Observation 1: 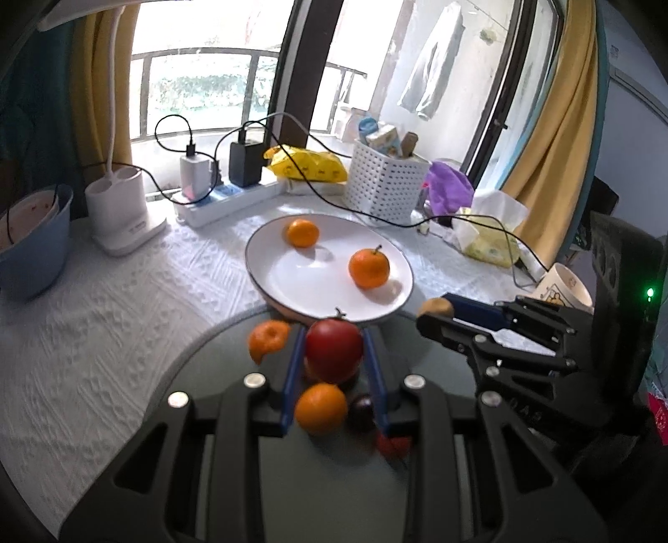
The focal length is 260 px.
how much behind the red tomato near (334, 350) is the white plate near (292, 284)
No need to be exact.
Estimated 14 cm.
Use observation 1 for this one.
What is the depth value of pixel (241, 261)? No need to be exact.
Roughly 28 cm from the viewpoint.
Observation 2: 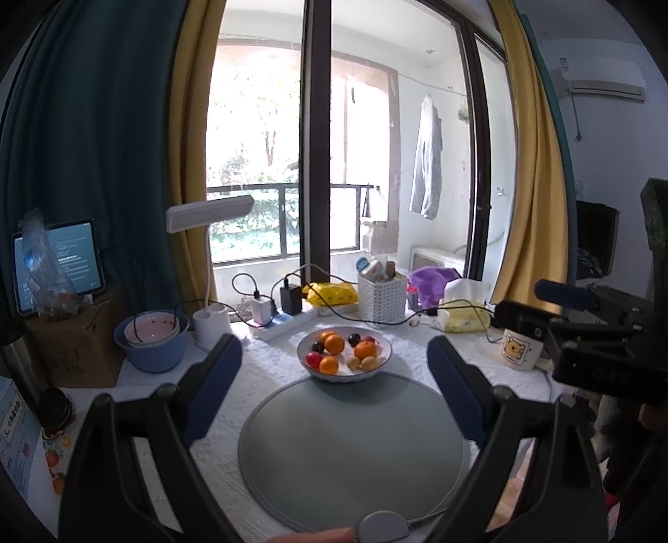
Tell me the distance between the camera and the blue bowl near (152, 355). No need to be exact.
Roughly 35 cm.
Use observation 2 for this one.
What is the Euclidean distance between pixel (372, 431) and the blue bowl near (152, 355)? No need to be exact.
Just about 38 cm.
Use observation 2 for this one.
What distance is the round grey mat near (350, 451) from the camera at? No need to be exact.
27 cm or so.
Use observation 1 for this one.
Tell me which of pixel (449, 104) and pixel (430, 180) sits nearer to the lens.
Pixel (430, 180) is closest.
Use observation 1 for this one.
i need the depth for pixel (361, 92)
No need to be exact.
That's 183 cm.
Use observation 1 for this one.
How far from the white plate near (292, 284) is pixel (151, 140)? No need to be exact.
Somewhere around 173 cm.
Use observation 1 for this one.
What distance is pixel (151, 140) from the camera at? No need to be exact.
It's roughly 121 cm from the lens.
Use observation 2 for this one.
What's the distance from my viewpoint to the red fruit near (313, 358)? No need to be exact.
Estimated at 44 cm.
